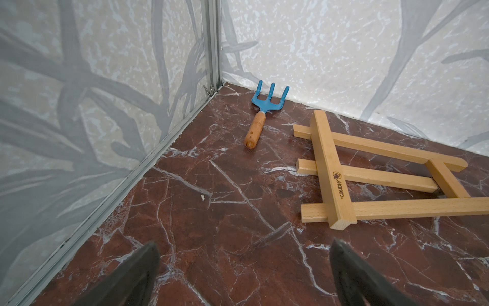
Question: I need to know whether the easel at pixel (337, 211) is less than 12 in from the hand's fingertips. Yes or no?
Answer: Yes

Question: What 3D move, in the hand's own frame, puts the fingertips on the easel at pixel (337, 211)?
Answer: 4.2 in to the right / 2.2 in down / 3.3 in forward

